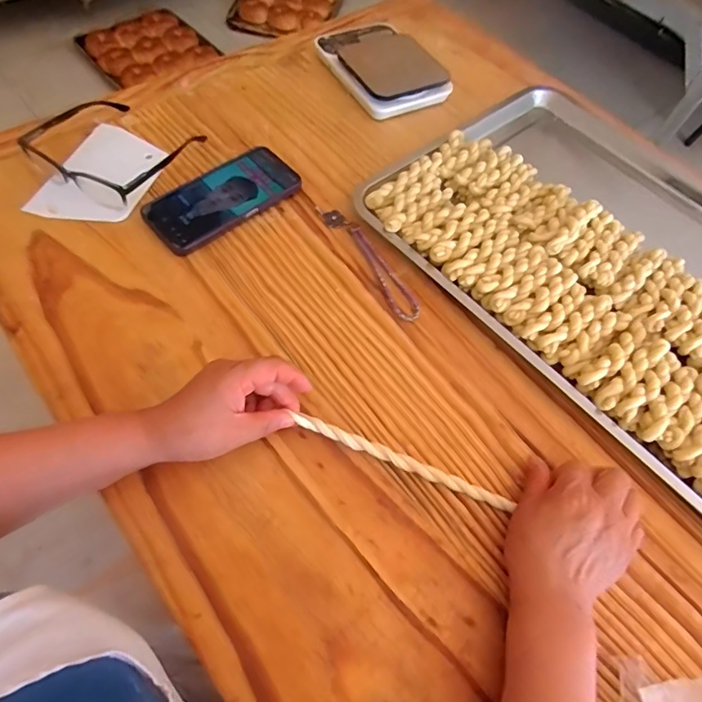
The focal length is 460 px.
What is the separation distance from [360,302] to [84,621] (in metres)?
0.32

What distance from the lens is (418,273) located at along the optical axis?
478 mm

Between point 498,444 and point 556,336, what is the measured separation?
0.384 ft

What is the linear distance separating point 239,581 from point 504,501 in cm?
21.4

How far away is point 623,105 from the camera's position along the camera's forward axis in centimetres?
170.3

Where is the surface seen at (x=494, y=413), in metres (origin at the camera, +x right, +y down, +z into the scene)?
(0.128, 0.056, 0.414)

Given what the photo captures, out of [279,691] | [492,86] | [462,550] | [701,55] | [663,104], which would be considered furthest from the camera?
[663,104]

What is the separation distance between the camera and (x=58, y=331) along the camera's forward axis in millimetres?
417

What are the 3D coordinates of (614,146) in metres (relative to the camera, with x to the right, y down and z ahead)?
(0.350, -0.271, 0.613)

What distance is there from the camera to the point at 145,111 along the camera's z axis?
1.805 ft

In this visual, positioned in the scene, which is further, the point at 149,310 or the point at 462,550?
the point at 149,310

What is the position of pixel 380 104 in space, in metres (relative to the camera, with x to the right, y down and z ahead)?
(0.036, -0.302, 0.568)

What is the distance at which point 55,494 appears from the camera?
0.32m

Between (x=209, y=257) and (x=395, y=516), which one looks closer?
(x=395, y=516)

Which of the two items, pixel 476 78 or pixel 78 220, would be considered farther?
pixel 476 78

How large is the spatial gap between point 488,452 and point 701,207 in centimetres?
45.3

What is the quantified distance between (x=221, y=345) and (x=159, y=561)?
0.598 feet

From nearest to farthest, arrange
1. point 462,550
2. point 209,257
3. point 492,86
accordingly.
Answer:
1. point 462,550
2. point 209,257
3. point 492,86

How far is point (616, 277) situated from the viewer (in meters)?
0.47

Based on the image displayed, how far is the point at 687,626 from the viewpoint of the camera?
342mm

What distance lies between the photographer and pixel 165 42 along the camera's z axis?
1.66m

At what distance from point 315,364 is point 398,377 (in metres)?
0.08

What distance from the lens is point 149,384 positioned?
40.4 centimetres
